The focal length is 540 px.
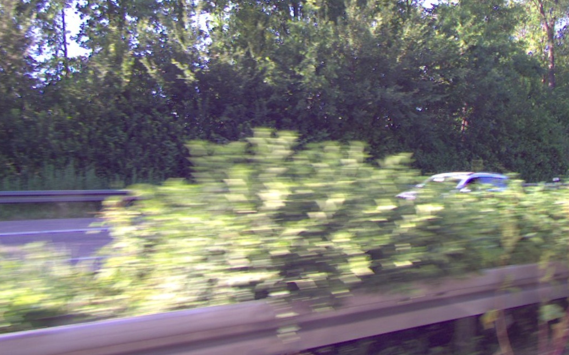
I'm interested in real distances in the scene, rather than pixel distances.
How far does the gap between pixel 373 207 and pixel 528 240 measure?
5.65 feet

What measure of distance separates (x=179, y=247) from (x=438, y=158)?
19586 mm

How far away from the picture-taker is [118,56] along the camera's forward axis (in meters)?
20.4

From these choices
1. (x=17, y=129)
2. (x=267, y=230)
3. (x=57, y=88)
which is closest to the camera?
(x=267, y=230)

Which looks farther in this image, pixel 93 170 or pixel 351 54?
pixel 351 54

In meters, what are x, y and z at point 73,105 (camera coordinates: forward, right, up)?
(20.98, -8.41, 2.74)

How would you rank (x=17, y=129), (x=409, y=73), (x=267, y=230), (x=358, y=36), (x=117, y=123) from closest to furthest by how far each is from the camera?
(x=267, y=230)
(x=17, y=129)
(x=117, y=123)
(x=358, y=36)
(x=409, y=73)

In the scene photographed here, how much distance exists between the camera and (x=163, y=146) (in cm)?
1930

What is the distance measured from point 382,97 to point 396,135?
2.29 meters

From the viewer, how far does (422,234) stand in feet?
10.2

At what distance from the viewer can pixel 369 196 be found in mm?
3138

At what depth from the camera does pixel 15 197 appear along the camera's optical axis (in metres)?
15.0

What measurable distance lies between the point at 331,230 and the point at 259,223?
1.40 feet

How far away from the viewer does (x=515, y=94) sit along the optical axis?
33033 millimetres

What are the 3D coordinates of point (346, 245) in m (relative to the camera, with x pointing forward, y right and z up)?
(2.80, 0.32, -0.33)

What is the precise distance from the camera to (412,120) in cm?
2659

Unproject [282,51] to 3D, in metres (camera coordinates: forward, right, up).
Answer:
(22.90, -0.10, 5.19)

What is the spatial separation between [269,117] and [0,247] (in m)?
13.7

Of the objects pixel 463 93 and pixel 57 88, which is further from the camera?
pixel 463 93

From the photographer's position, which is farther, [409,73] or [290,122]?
[409,73]

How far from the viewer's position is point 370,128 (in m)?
24.8

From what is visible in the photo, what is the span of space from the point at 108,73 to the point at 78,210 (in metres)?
5.75

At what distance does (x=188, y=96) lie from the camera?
20.4 meters
